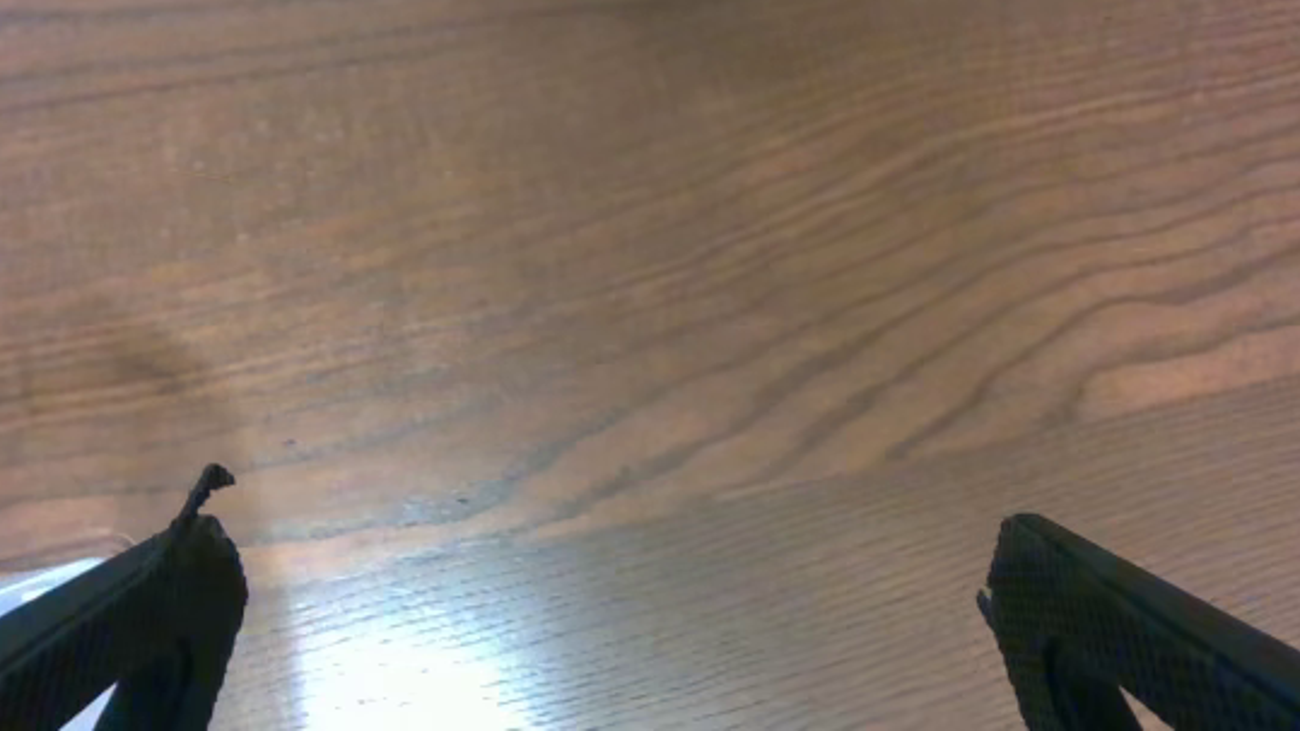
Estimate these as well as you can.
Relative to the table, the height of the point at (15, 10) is 0 millimetres.
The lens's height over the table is 304 millimetres.
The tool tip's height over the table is 207 millimetres.
